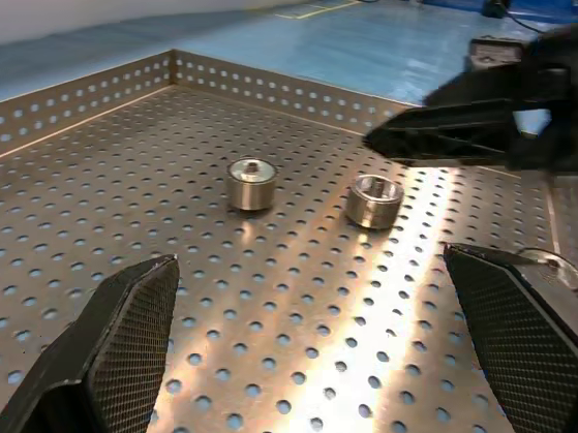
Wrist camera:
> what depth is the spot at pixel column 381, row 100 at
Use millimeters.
about 382 millimeters
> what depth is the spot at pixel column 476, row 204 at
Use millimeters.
about 310 millimeters
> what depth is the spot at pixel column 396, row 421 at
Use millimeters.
about 169 millimeters
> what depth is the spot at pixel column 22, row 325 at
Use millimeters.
about 185 millimeters
